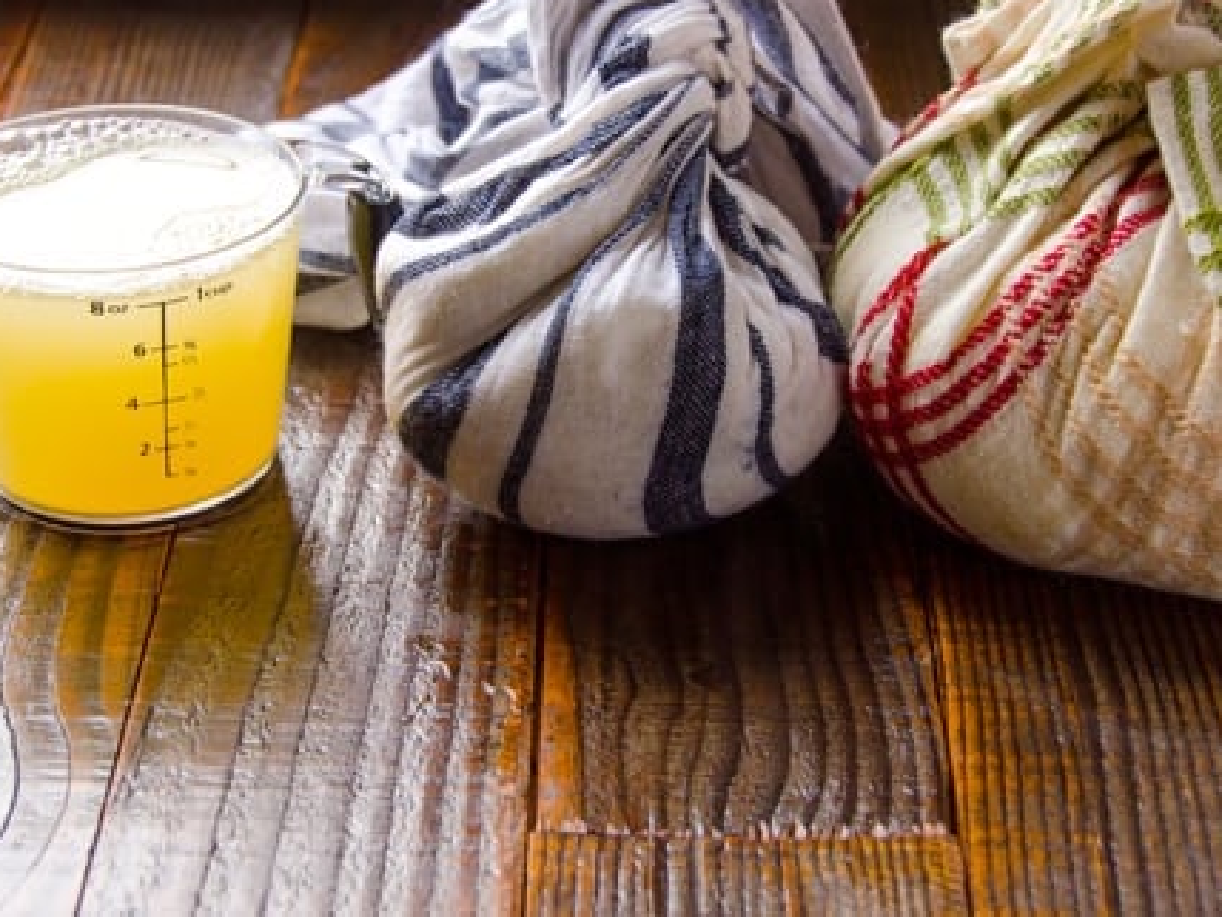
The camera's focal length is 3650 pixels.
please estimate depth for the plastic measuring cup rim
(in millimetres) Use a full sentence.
The plastic measuring cup rim sits 922 millimetres from the camera.
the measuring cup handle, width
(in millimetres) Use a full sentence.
The breadth of the measuring cup handle is about 23 millimetres.
